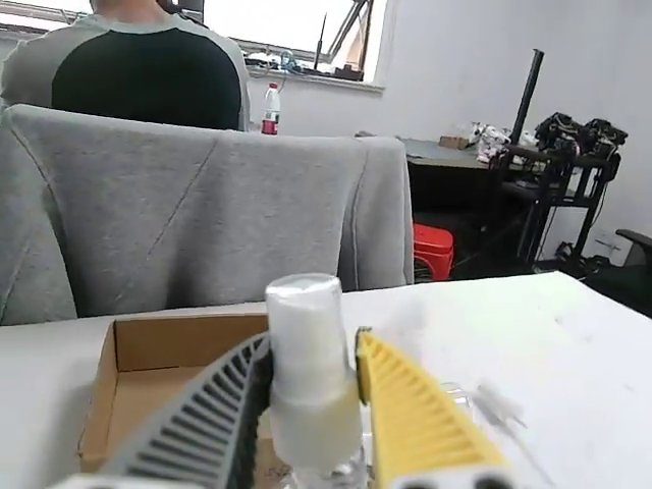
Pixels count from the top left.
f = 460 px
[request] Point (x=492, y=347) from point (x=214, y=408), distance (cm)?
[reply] 48.6 centimeters or so.
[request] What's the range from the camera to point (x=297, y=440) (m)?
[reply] It's 0.119 meters away.
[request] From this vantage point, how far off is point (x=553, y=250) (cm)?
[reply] It's roughly 265.5 centimeters from the lens.
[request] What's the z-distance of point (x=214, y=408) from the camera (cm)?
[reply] 9.2 centimeters from the camera.
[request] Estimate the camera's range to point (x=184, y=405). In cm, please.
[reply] I'd say 9.1 centimeters.
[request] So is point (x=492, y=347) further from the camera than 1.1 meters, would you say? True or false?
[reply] False
